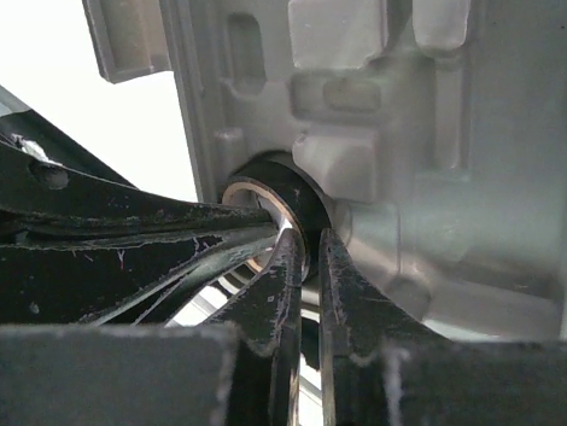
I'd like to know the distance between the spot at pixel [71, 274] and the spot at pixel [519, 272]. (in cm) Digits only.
11.5
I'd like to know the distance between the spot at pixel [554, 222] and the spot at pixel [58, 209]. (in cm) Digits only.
12.2
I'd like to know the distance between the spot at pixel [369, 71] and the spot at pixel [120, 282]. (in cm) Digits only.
8.5
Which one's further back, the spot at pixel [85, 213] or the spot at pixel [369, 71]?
spot at pixel [369, 71]
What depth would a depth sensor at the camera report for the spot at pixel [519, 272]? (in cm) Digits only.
13.2
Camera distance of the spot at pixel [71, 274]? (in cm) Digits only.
9.6
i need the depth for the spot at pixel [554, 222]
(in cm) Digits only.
12.1
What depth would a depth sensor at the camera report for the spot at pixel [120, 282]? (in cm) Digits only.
10.8
